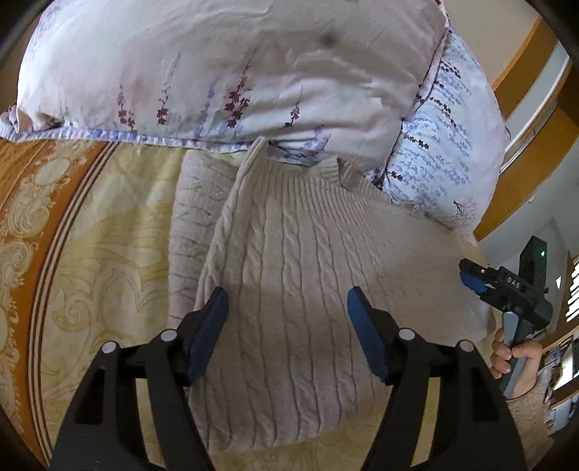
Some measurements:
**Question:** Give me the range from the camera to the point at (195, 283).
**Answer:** 121 mm.

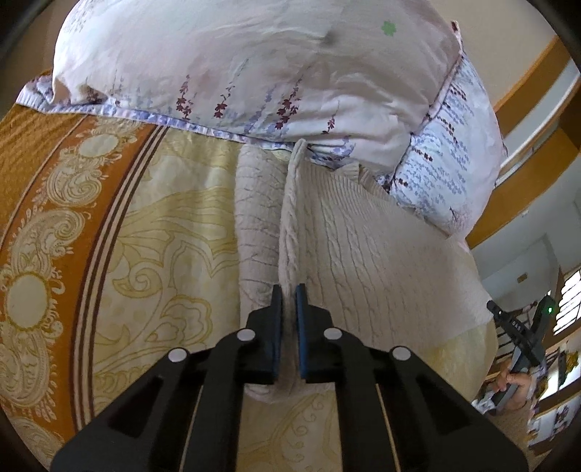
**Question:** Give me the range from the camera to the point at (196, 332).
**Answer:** 116 mm.

